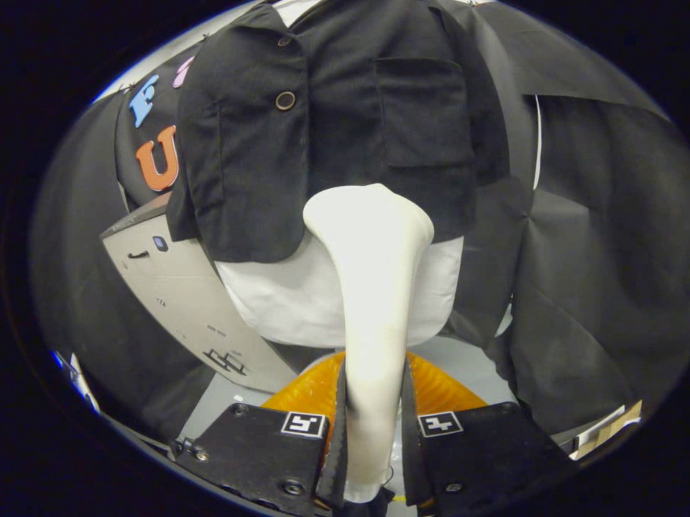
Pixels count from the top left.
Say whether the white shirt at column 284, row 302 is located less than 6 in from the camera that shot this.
no
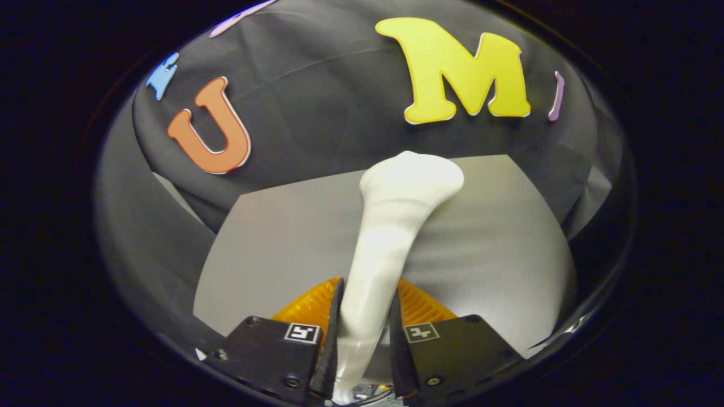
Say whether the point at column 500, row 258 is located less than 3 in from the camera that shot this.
no
